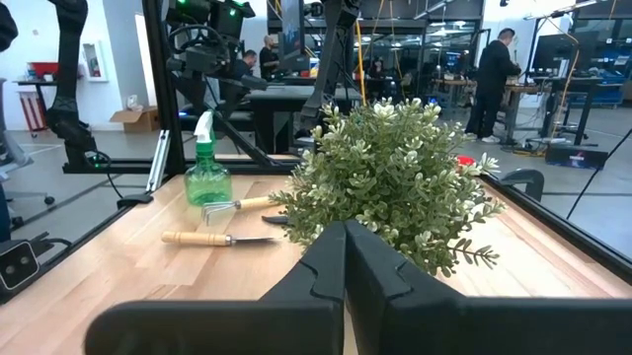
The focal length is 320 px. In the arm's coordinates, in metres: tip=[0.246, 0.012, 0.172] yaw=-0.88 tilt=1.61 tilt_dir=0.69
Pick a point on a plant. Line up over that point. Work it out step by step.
Plant: pixel (382, 177)
Going straight down, the gripper lands: below the image
Error right in the image ~ 0.043 m
Error up in the image ~ 0.133 m
Image right, in the arm's axes = (cos(yaw), sin(yaw)) = (cos(-0.88), sin(-0.88)) = (0.637, -0.771)
Image up, in the arm's axes = (-sin(yaw), cos(yaw)) = (0.771, 0.637)
Move = error right * image right + error up * image up = 0.043 * (0.637, -0.771) + 0.133 * (0.771, 0.637) = (0.130, 0.052) m
Target = tip + move = (0.246, 0.012) + (0.130, 0.052) = (0.376, 0.064) m
Distance to move = sqrt(0.130**2 + 0.052**2) = 0.140 m
Lined up to begin with (within 0.02 m)? 0.140 >= 0.02, so no
